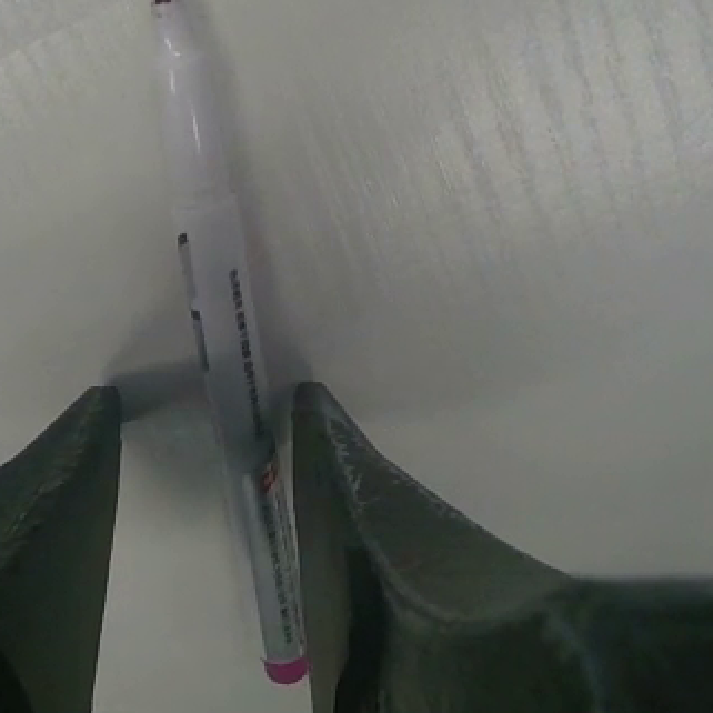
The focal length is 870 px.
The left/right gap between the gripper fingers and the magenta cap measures 15 millimeters to the right.
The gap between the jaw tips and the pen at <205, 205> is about 36 millimeters.
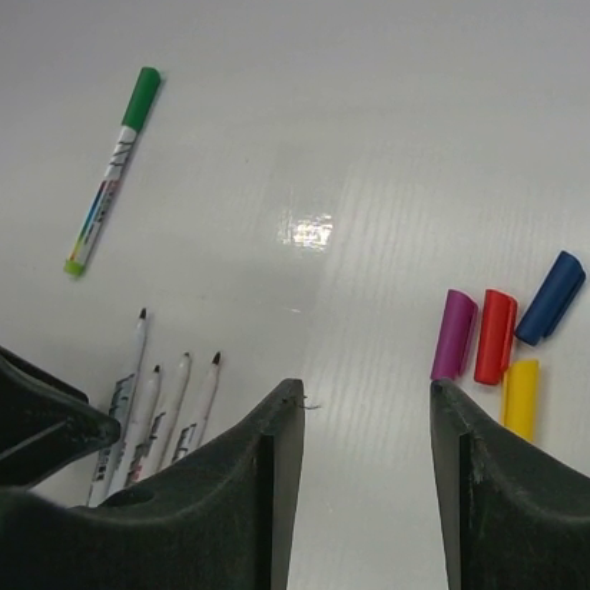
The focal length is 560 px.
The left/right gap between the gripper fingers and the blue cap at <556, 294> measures 80 millimeters to the right.
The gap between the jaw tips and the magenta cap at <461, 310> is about 112 millimeters.
